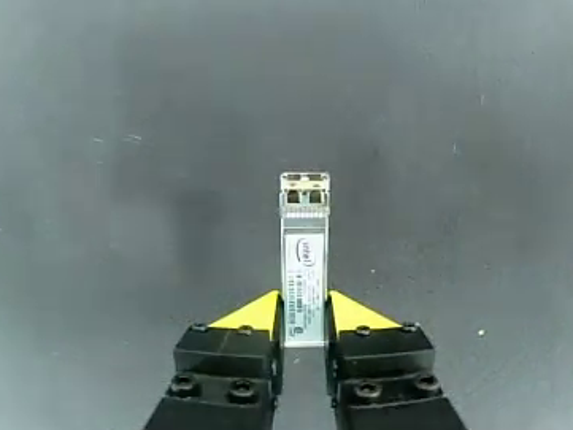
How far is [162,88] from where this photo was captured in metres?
0.146

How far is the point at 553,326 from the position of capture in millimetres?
126

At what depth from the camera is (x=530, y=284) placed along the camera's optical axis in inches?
5.03

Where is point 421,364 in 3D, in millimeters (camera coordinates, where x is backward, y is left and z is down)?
(-76, -34, 40)

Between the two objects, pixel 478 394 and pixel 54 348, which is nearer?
pixel 478 394

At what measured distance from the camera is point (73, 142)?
0.153 m

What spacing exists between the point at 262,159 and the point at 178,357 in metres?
0.089

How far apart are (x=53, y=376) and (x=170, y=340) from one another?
0.103 m

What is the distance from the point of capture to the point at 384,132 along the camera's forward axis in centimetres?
13.5

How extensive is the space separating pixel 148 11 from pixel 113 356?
187 millimetres

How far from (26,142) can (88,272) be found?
0.304ft

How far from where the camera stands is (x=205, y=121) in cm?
14.4

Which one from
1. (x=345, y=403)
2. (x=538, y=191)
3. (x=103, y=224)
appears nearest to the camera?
(x=345, y=403)

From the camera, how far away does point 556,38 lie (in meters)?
0.122

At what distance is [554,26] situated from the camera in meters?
0.121

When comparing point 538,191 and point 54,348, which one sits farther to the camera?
point 54,348

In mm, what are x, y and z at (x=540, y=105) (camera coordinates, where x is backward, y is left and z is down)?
(-125, -128, -50)

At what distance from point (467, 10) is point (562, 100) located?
0.071 meters

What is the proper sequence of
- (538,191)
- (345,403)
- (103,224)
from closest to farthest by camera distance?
1. (345,403)
2. (538,191)
3. (103,224)

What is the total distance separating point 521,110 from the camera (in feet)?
0.417

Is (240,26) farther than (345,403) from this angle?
Yes

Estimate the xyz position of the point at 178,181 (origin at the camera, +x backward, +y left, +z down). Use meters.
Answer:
(-0.146, 0.049, -0.014)

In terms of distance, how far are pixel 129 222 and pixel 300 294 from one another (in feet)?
0.297
